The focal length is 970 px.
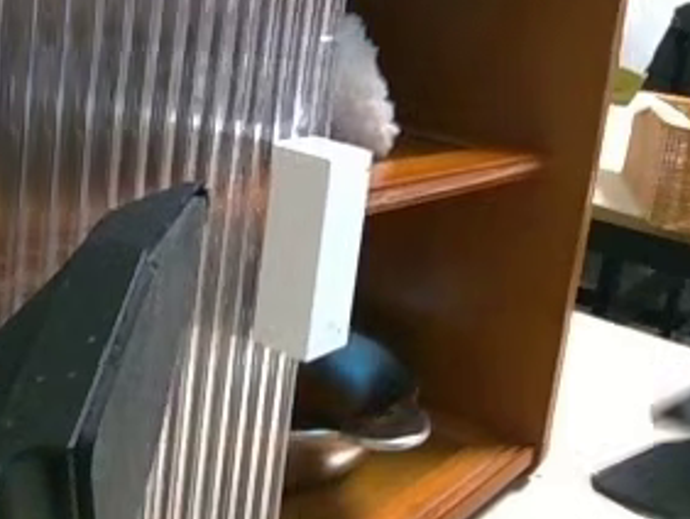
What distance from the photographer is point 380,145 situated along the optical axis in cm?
39.1

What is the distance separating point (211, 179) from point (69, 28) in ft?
0.199

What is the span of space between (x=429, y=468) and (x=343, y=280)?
0.740 ft

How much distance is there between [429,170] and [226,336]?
13.8 centimetres

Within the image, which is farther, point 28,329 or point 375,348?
point 375,348

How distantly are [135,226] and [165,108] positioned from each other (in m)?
0.142

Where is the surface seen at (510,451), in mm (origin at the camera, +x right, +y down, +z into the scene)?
(86, 98, 503)

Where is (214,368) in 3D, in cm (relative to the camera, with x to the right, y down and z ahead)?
(-3.6, 3.0, 27.4)

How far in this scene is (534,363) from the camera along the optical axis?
1.646ft

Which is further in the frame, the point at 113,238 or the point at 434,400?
the point at 434,400

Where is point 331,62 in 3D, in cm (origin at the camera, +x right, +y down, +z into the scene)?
(-0.4, -5.7, 27.7)

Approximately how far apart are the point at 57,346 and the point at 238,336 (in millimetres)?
200

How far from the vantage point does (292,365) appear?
0.304 m

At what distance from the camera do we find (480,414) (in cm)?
52.7

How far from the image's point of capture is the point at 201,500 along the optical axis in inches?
11.38

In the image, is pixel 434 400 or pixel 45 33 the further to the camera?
pixel 434 400

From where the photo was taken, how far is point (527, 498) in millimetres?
495

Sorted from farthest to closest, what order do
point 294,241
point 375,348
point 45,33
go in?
point 375,348 > point 294,241 > point 45,33

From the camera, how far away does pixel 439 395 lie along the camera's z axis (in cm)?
53.8

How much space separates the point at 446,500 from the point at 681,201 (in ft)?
2.577

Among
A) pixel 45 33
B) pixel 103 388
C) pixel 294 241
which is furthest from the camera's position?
pixel 294 241

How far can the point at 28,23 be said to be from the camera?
0.644ft

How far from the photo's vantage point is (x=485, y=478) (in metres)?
0.476
